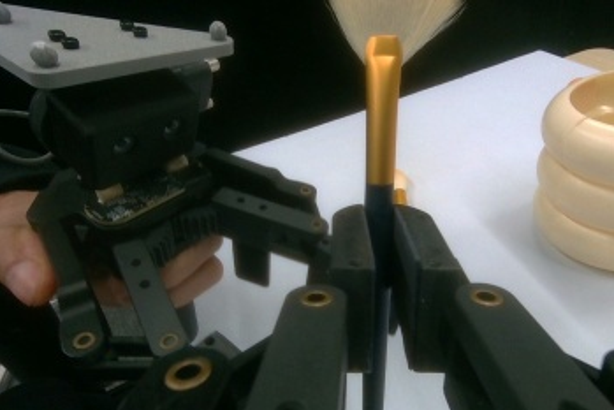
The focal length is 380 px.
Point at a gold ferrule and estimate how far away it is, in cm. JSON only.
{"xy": [382, 46], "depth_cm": 8.2}
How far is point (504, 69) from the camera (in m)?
0.505
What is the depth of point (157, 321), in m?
0.100
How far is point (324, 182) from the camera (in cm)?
39.0
